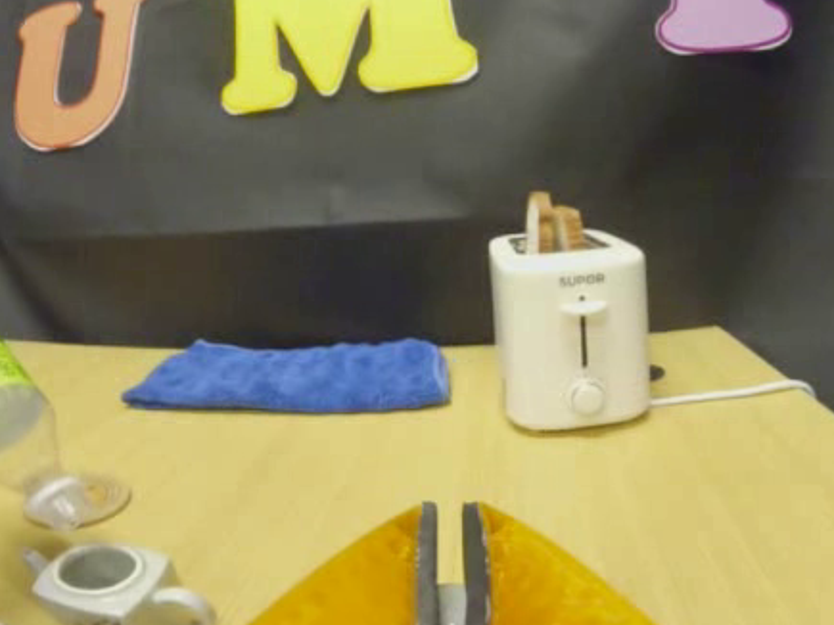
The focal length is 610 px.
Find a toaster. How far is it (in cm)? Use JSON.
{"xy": [568, 294], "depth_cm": 47.2}
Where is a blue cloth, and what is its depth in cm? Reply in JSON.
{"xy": [217, 374], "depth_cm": 64.6}
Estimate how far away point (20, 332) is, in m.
0.892
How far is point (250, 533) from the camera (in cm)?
34.7
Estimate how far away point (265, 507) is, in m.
0.387
